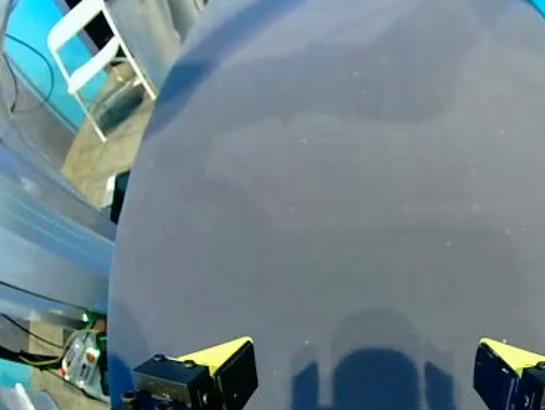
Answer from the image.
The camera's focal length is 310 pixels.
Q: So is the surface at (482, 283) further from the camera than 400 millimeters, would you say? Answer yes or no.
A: no
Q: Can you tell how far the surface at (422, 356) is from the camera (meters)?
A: 0.197 meters
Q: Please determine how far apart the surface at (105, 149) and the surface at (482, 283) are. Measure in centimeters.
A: 207.6 centimeters
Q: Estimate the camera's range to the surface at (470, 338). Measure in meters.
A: 0.188 meters
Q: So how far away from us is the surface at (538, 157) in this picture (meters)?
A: 0.226 meters
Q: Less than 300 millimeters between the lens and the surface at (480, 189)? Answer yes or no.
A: yes
